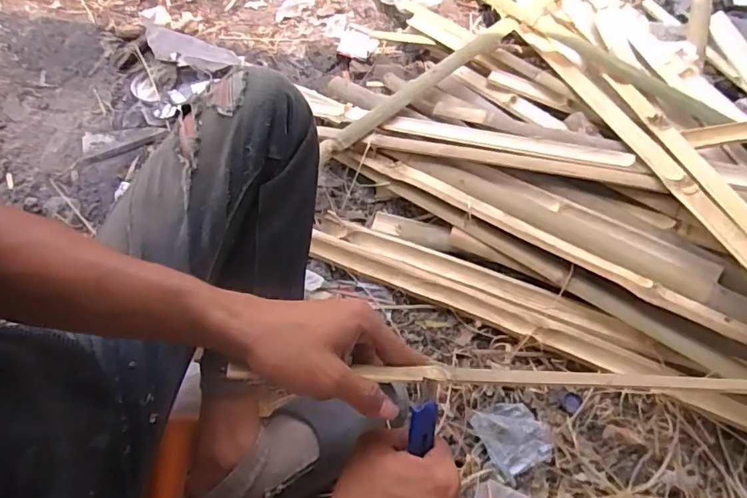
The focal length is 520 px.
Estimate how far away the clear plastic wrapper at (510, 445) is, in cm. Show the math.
Opposite edges: (497, 404), (530, 469)
Real span ≈ 10.2 cm
Apparent span = sqrt((530 - 497)^2 + (469 - 404)^2) = 73 px
Depth = focal length * real span / apparent span = 520 * 10.2 / 73 = 72.7 cm
